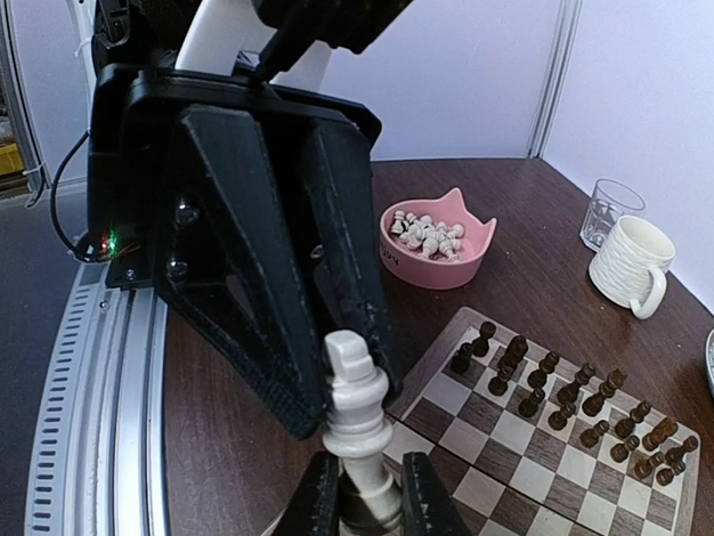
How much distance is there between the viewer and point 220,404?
294mm

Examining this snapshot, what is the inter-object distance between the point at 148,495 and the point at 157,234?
236mm

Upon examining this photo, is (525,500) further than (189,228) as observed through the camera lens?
Yes

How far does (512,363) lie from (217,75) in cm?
29.4

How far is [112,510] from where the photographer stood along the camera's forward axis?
20.9 centimetres

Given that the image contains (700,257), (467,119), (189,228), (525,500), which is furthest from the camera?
(467,119)

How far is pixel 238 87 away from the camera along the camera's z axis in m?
0.103

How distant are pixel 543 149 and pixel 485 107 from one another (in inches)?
7.42

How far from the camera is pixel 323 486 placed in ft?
0.247

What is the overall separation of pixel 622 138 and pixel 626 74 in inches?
4.78

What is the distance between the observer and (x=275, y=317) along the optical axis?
0.078 metres

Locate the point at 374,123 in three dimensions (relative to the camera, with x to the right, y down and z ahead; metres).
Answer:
(0.007, -0.055, 0.141)

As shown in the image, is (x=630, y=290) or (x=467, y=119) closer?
(x=630, y=290)

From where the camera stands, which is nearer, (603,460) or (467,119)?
(603,460)

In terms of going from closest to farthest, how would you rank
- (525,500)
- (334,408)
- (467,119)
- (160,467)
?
(334,408) < (525,500) < (160,467) < (467,119)

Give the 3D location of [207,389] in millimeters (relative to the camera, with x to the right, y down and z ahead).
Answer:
(-128, 104, 304)

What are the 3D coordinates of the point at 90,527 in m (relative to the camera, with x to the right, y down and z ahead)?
(-0.197, 0.191, 0.193)

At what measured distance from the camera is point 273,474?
0.254 m

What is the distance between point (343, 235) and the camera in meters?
0.095

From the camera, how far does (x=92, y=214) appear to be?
10.3 centimetres

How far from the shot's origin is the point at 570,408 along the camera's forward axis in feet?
0.823

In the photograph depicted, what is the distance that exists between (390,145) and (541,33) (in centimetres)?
40.0

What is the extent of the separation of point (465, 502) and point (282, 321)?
224mm
